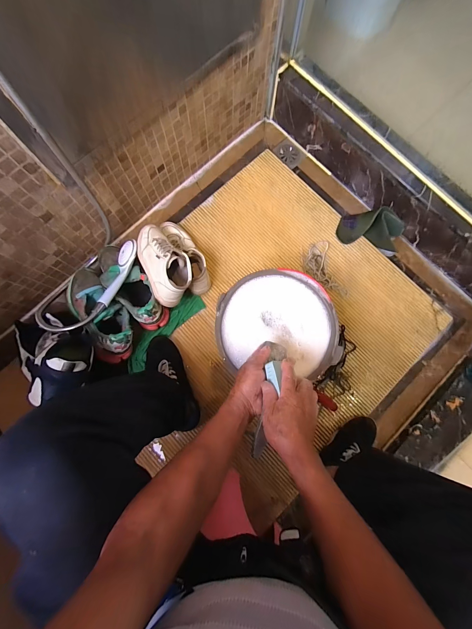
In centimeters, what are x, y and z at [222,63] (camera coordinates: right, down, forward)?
(-3.4, -62.3, 66.9)

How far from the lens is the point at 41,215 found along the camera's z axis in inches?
24.62

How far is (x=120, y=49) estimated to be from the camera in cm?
47.8

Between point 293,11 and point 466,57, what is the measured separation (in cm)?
83.1

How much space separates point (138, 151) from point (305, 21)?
607 mm

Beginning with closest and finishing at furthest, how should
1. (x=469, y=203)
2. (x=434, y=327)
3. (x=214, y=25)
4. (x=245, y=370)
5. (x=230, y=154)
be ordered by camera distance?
(x=245, y=370) < (x=214, y=25) < (x=469, y=203) < (x=434, y=327) < (x=230, y=154)

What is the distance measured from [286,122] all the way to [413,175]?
1.480 ft

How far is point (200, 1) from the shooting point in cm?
52.2

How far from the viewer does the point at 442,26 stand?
1.070 meters

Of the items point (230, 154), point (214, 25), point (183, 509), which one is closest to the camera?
point (183, 509)

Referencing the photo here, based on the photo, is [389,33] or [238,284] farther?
[389,33]

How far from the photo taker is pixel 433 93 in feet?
3.424

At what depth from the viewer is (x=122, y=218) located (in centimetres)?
83.1

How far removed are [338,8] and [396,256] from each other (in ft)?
3.393

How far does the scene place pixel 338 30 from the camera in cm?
107.0

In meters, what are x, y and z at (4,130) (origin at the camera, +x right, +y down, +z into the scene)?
(-0.388, -0.309, 0.451)

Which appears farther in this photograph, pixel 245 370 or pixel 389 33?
pixel 389 33

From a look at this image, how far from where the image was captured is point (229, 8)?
0.572m

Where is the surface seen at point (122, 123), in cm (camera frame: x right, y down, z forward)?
(-24.6, -41.6, 58.5)

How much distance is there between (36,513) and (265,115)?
1183mm

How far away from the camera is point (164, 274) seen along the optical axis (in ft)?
2.173

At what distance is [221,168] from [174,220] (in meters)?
0.245
